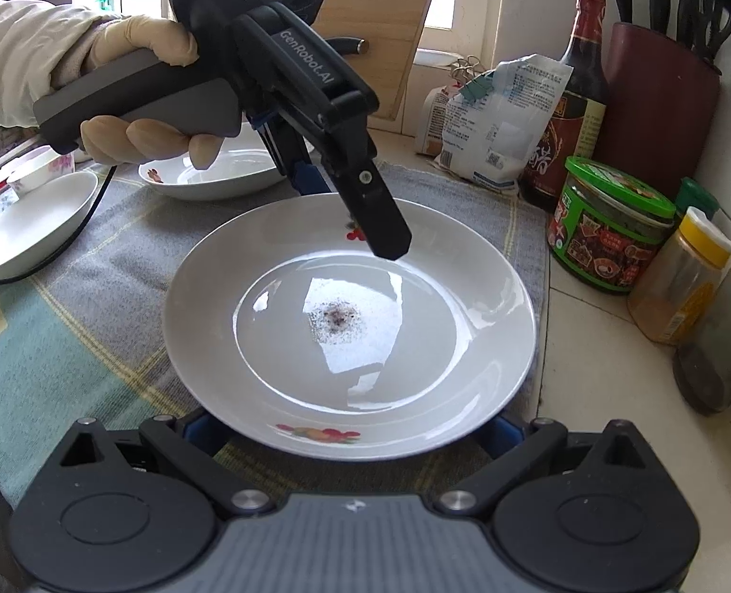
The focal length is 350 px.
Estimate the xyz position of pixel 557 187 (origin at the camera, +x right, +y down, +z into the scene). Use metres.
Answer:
(0.190, -0.110, 0.302)

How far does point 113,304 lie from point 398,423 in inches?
7.38

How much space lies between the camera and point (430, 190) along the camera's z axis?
0.318m

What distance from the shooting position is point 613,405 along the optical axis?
0.158 m

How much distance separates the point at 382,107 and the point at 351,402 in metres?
0.316

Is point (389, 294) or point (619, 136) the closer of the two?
point (389, 294)

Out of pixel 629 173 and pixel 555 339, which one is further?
pixel 629 173

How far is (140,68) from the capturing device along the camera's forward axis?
0.121 meters

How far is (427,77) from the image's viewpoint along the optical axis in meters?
0.391

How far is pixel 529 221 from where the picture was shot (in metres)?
0.295

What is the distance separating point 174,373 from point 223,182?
0.161 m

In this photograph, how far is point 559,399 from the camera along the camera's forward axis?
6.32 inches

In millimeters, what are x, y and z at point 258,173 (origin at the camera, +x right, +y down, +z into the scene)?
(-84, -99, 261)

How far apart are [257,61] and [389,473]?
0.172 meters

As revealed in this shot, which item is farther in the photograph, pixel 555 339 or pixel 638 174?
pixel 638 174

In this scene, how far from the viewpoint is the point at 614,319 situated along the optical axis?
211mm

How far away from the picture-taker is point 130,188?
30.9cm
